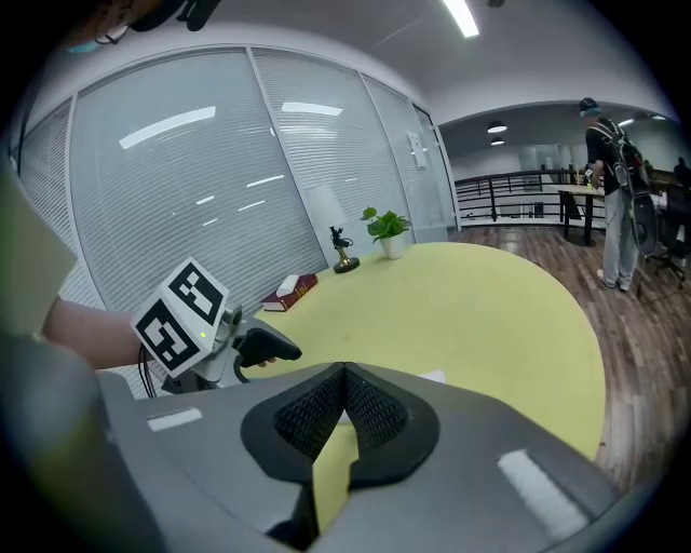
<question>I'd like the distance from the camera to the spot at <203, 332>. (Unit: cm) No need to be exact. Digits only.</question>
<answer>11</answer>
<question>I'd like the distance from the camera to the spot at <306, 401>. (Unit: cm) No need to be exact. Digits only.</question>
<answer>7</answer>
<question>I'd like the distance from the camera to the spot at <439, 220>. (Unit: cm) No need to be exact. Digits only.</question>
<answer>214</answer>
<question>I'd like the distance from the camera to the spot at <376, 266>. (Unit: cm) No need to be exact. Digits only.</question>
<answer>67</answer>
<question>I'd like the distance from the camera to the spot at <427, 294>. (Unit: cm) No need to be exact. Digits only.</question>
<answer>38</answer>
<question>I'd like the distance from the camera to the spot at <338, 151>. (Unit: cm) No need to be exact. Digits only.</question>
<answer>95</answer>
